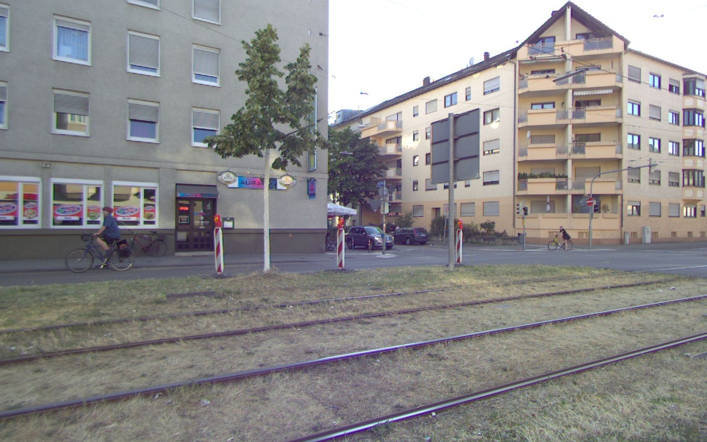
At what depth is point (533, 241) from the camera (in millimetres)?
33672

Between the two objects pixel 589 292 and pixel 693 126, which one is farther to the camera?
pixel 693 126

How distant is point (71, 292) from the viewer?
7.49 metres

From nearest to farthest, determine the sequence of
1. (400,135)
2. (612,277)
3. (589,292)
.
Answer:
1. (589,292)
2. (612,277)
3. (400,135)

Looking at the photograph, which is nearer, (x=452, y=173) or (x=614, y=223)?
(x=452, y=173)

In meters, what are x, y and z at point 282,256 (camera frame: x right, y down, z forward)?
(-2.99, 1.42, 18.24)

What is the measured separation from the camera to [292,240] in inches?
850

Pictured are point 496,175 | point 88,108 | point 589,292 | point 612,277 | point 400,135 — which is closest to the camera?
point 589,292

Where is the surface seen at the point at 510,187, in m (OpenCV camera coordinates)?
(13.88, -2.87, 37.72)

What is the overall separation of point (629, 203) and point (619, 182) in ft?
13.1

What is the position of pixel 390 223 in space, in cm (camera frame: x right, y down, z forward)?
(384, 22, 4467)

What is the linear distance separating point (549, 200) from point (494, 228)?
5186 millimetres

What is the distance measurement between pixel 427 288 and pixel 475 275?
7.86 ft

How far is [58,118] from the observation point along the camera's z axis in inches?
801

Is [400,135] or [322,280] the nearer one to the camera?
[322,280]

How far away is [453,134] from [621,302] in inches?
243

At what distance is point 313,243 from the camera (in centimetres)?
2217

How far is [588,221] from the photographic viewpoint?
34.3 meters

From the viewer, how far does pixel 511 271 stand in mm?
11348

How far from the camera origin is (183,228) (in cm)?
1926

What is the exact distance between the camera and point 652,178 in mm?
38808

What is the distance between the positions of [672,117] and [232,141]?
45923 mm

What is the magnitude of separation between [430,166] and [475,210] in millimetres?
29862
